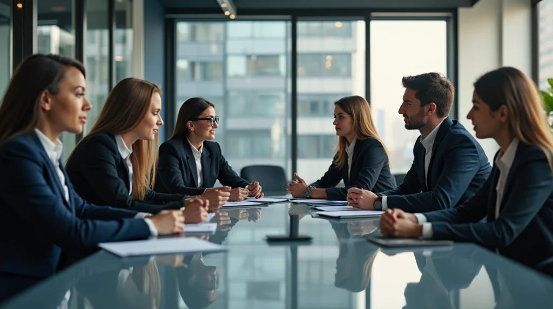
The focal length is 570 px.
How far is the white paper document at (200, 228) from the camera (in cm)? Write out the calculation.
Endpoints: (184, 227), (217, 227)
Real size ≈ 11.8 cm
Size in the image = 217 − 184 = 33 px
Depth = focal length × real size / size in the image = 570 × 11.8 / 33 = 203.8 cm
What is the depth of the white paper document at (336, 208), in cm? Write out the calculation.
Endpoints: (314, 209), (355, 207)
Real size ≈ 21.2 cm
Size in the image = √((355 − 314)² + (209 − 207)²) = 41 px
Depth = focal length × real size / size in the image = 570 × 21.2 / 41 = 294.7 cm
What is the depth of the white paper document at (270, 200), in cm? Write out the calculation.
Endpoints: (246, 200), (288, 200)
Real size ≈ 26.4 cm
Size in the image = 288 − 246 = 42 px
Depth = focal length × real size / size in the image = 570 × 26.4 / 42 = 358.3 cm
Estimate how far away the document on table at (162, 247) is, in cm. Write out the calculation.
Endpoints: (104, 250), (215, 243)
Real size ≈ 31.9 cm
Size in the image = √((215 − 104)² + (250 − 243)²) = 111 px
Depth = focal length × real size / size in the image = 570 × 31.9 / 111 = 163.8 cm
